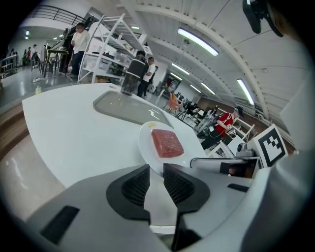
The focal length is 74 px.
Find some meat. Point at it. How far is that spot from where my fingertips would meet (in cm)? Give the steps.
Where the fingertips would meet: at (161, 160), depth ≈ 11.0 cm
Meat: at (167, 143), depth ≈ 14.1 cm
Ahead = object depth − fingertip depth = 14.1 − 11.0 = 3.1 cm
Right of the fingertips ≈ 1.3 cm
Down from the fingertips ≈ -2.1 cm
Total distance = √(ahead² + right² + down²) = √(3.1² + 1.3² + (-2.1)²) = 4.0 cm
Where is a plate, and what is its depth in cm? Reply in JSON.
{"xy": [145, 144], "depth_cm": 13.2}
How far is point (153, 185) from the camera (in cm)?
12.4
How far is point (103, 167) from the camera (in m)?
0.109
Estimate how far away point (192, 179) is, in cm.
6.0
